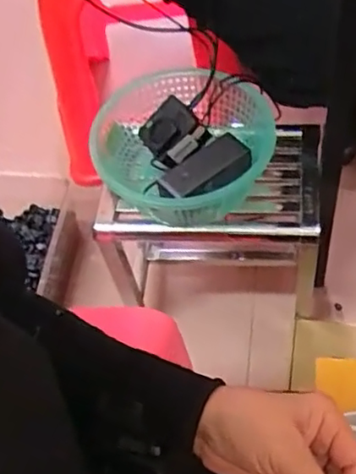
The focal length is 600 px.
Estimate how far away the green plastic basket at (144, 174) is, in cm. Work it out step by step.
Edges: (88, 142), (275, 142)
Actual size ≈ 26.0 cm
Apparent size = 275 - 88 = 187 px
Distance = focal length * actual size / apparent size = 600 * 26.0 / 187 = 83.4 cm
